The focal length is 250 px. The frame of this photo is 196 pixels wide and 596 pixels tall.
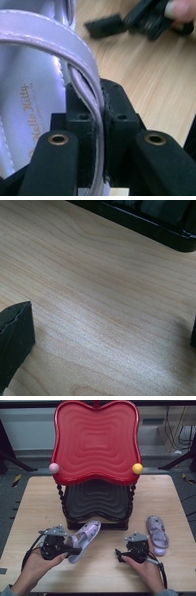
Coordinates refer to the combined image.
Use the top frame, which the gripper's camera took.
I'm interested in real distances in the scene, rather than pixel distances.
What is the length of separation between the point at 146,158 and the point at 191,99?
0.815ft

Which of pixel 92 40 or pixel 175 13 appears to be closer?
pixel 175 13

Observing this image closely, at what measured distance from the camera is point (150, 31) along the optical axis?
0.787ft

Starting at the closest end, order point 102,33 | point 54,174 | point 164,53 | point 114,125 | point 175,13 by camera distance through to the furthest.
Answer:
point 54,174 → point 114,125 → point 175,13 → point 102,33 → point 164,53

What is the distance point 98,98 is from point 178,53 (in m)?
0.26

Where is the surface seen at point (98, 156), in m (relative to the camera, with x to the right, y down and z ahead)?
(0.000, 0.020, 0.088)

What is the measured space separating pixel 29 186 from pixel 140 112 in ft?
0.71

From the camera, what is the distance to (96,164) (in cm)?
8.8

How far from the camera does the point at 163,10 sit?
9.42 inches

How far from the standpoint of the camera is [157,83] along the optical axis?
0.29m

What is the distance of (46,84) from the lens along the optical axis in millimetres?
128

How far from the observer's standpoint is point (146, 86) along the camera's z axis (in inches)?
11.00

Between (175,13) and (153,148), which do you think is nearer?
(153,148)

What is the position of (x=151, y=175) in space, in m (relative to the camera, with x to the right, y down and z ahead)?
(0.013, 0.019, 0.065)

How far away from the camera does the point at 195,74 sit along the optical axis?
0.31 meters

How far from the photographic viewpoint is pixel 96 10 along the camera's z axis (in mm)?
292

